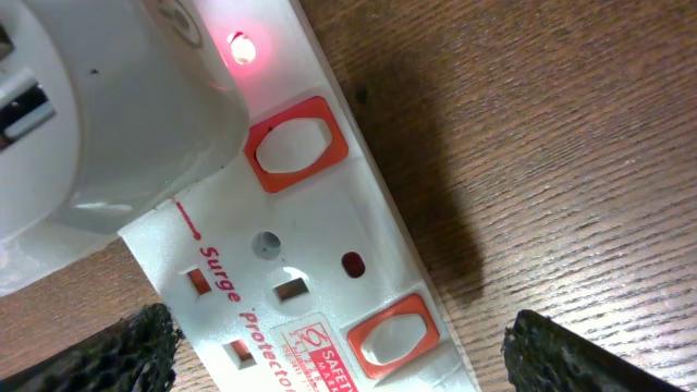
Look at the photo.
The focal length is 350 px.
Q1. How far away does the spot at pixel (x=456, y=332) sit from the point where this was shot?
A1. 113 millimetres.

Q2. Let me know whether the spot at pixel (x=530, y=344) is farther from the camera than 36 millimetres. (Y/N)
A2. Y.

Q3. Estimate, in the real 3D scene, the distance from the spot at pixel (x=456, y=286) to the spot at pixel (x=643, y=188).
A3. 57 millimetres.

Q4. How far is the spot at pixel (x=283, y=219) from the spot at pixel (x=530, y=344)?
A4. 67 millimetres.

